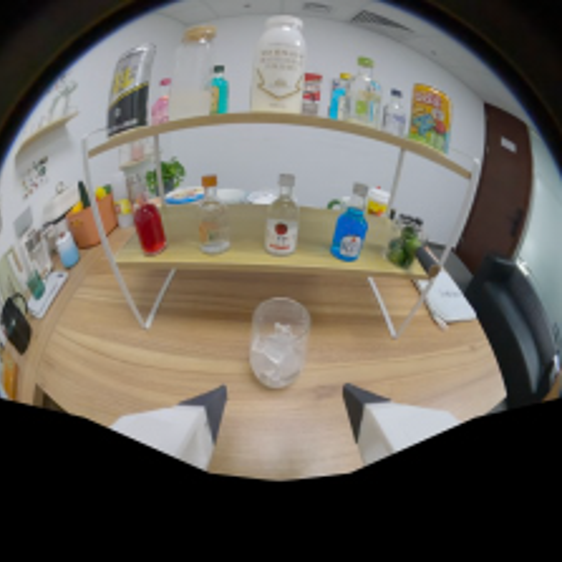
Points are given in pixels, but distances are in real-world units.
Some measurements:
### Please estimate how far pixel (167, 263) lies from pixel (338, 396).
304 mm

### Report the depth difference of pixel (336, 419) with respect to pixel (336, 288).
-215 mm

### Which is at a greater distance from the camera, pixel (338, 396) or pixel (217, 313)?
pixel (217, 313)

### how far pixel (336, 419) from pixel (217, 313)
275 mm

